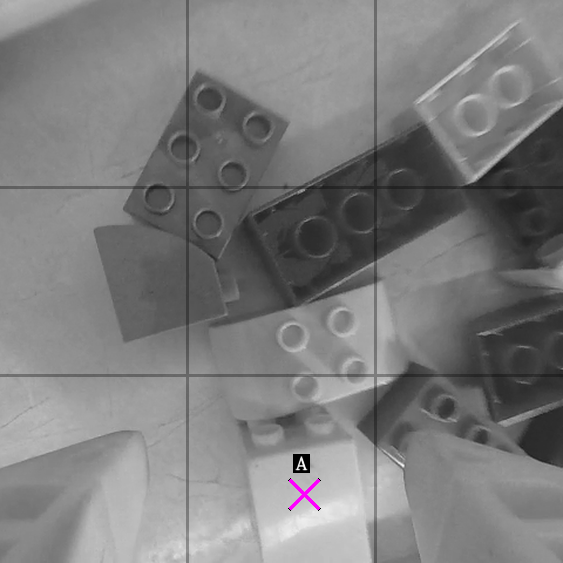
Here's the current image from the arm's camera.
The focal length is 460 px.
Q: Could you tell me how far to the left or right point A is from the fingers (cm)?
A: That's 0.8 centimeters right.
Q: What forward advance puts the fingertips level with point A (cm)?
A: 2.3 centimeters from the fingertips.
